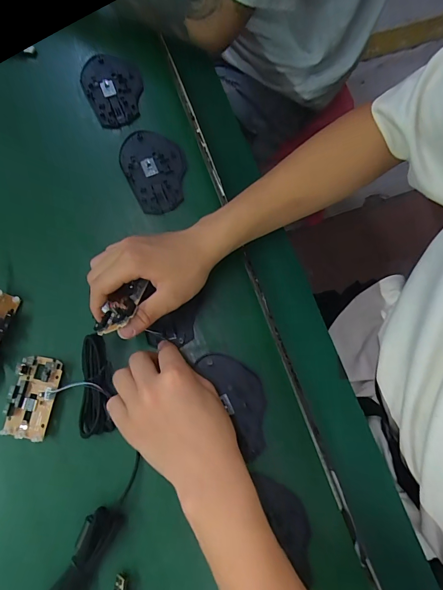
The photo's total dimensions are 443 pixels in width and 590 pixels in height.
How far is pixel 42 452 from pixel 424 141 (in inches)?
18.16

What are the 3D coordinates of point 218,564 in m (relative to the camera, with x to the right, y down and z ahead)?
(-0.002, 0.191, 0.243)

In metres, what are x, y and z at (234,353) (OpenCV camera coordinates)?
(0.014, 0.063, 0.368)

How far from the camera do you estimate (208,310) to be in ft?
1.269

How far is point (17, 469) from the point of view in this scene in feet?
1.126

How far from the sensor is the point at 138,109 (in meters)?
0.447

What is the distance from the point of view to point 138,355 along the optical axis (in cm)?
31.4

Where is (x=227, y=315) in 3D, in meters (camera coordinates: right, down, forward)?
(0.007, 0.023, 0.382)

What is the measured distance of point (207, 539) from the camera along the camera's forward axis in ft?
0.818

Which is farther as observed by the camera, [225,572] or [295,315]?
[295,315]

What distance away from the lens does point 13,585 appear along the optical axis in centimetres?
31.7

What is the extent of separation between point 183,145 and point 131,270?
20.1cm

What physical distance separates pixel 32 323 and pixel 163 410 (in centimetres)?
20.6

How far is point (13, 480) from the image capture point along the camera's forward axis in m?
0.340

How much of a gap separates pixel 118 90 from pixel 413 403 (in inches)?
20.39

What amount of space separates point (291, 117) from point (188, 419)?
623mm

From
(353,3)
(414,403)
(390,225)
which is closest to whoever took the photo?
(414,403)

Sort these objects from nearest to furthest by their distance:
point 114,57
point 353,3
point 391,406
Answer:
point 391,406, point 114,57, point 353,3

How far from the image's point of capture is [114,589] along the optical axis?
0.314 metres

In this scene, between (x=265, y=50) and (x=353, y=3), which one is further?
(x=265, y=50)

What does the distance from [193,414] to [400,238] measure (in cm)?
98.4

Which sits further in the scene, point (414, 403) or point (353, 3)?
point (353, 3)

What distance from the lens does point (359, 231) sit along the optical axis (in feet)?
3.272
